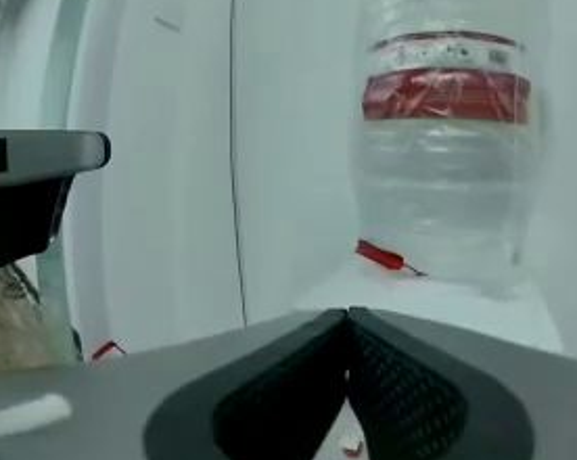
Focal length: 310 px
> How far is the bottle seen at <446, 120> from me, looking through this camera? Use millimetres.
292
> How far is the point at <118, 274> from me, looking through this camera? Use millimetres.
868
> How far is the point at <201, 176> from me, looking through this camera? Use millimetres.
864
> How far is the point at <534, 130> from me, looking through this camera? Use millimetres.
291
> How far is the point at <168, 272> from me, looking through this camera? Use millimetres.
980
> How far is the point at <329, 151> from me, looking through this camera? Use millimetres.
646
